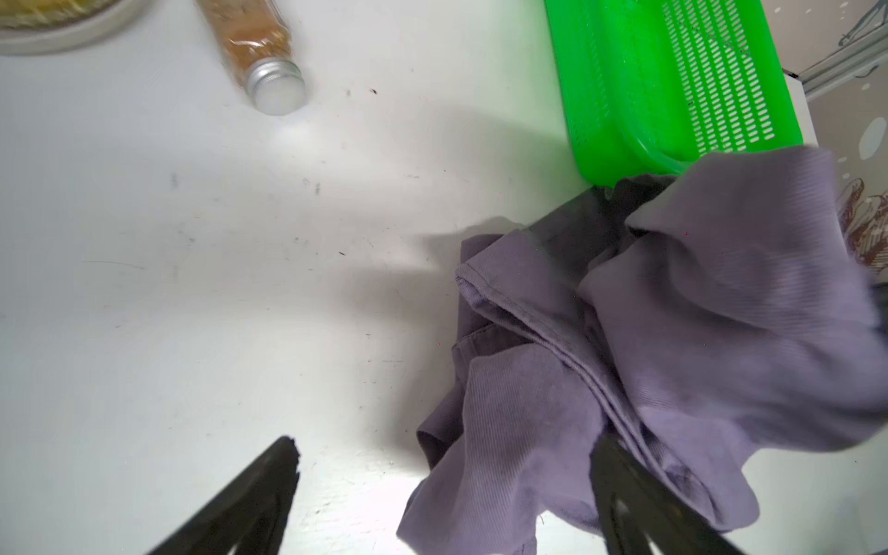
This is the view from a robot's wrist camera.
How far in the gripper's pointing direction does the toppled spice jar at 251,31 lie beyond the fingertips? 20.6 centimetres
Is the toppled spice jar at 251,31 found on the right side of the jaws from the camera's view? no
